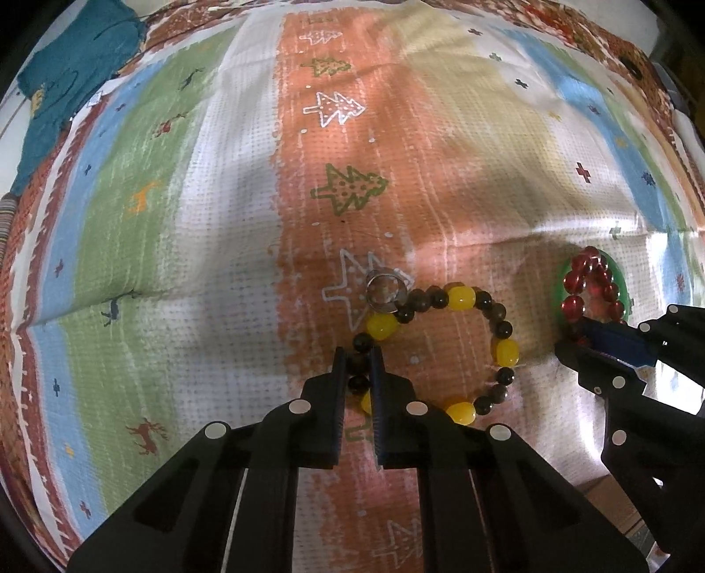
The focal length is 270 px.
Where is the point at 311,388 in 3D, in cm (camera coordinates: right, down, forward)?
(-1.6, 3.3, 8.8)

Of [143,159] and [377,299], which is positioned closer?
[377,299]

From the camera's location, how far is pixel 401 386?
88 millimetres

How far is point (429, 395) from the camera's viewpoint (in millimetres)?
116

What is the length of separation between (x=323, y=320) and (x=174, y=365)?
0.080m

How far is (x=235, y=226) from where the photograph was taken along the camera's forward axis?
13.3cm

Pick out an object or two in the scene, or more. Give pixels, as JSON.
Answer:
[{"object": "small silver ring", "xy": [382, 292]}, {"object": "yellow-and-dark bead bracelet", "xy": [440, 347]}]

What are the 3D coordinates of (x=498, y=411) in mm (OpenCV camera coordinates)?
(71, 61, 113)

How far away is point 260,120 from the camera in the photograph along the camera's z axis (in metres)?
0.151

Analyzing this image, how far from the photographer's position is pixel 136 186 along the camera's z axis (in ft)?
0.459

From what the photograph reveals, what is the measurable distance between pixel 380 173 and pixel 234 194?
0.085 m

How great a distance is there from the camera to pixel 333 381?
9.1 cm

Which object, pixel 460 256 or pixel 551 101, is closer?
pixel 460 256

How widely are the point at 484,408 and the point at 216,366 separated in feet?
0.423

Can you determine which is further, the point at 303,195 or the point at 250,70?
the point at 250,70

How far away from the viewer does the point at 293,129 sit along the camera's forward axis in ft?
0.488

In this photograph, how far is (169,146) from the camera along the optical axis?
14.9 centimetres

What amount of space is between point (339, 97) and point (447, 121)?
0.078m
